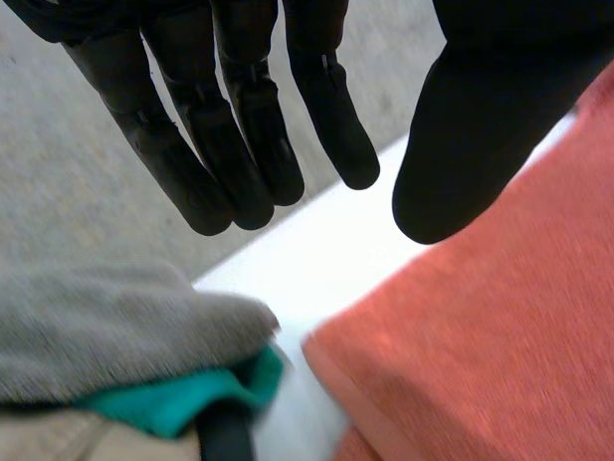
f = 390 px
* **the point at (170,246) observed depth (centimeters):** 59.8
* **depth at the point at (196,438) (centimeters):** 22.3
* **the point at (4,149)/the point at (148,379) closer to camera:** point at (148,379)
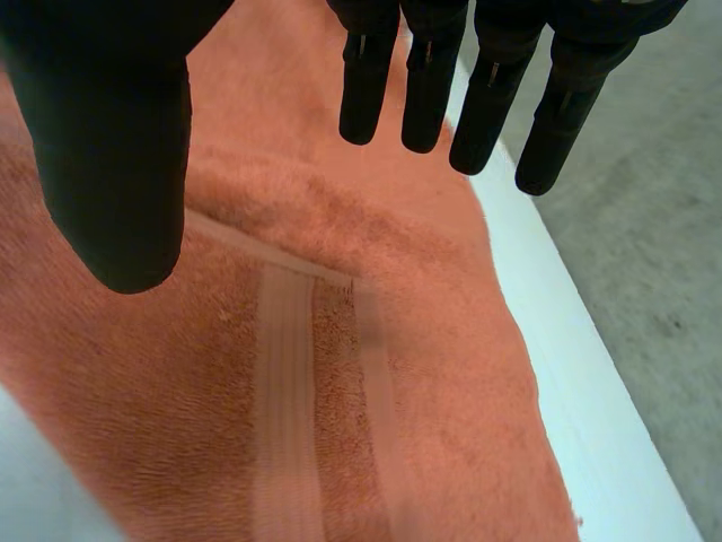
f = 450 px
* **the point at (65,330) observed depth (centimeters):** 16.0
* **depth at the point at (109,315) (centimeters):** 17.0
* **the point at (165,352)/the point at (677,31) closer to camera:** point at (165,352)
